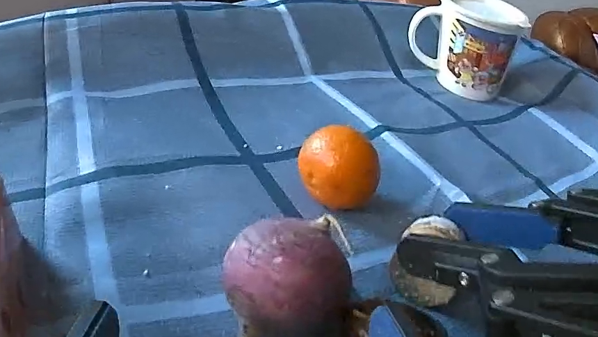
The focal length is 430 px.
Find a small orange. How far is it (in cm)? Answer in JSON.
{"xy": [339, 162], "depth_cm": 21.8}
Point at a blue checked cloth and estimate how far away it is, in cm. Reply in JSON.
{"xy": [138, 134], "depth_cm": 28.6}
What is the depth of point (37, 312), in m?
0.171
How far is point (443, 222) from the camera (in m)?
0.185
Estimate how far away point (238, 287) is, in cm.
15.1
